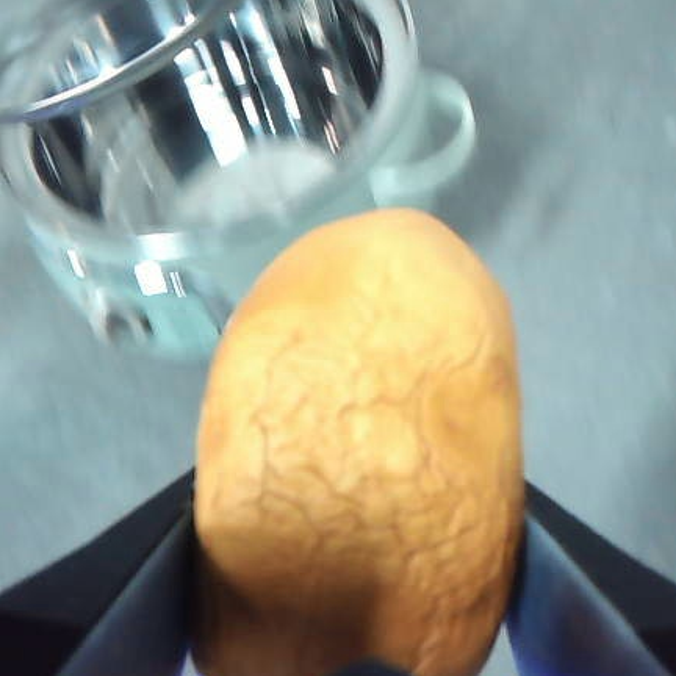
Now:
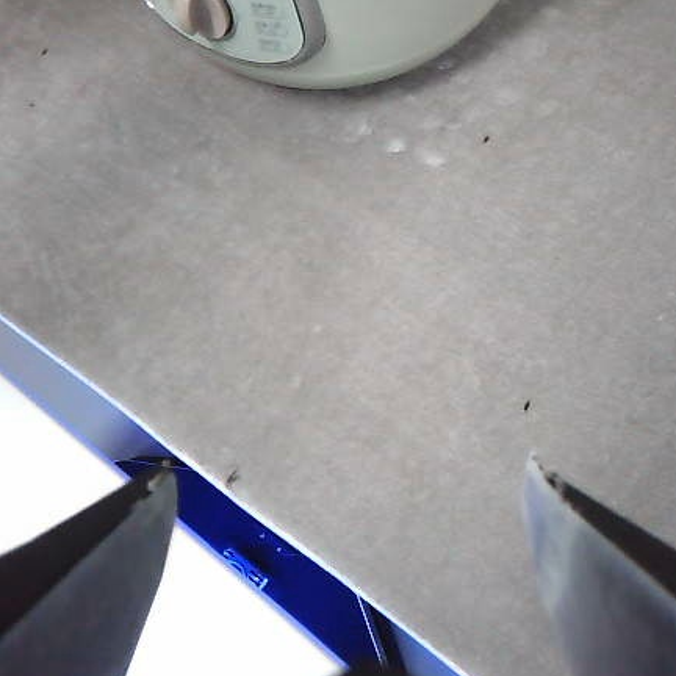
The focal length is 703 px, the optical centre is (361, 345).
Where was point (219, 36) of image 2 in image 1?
[142, 337]
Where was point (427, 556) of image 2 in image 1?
out of view
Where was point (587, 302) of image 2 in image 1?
hidden
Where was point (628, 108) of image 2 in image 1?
[554, 346]
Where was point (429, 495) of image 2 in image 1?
out of view
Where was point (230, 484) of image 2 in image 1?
out of view
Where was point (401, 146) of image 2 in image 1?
hidden
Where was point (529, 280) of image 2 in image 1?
hidden
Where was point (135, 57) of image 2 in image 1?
[76, 339]
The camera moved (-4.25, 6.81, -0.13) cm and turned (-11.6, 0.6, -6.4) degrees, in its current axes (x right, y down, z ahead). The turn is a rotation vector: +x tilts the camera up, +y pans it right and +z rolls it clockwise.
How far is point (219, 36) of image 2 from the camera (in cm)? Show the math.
In image 1: (142, 337)
Lens distortion: small
With the camera's turn undone = (142, 337) rotated by (11.6, -0.6, 6.4) degrees = (138, 166)
Disparity in y = 166 - 36 = 130 px
Pixels from centre = 166 - 345 = -179 px
Depth = (focal length * move down - pixels from centre * move ahead) / disparity = (703 * 6.81 - (-179) * (-0.13)) / 130 = (4787.43 - 23.27) / 130 = 4764.16 / 130 = 36.6 cm
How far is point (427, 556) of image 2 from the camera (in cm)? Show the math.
In image 1: out of view, so can't triangulate
Depth by eye ≈ 35.6 cm
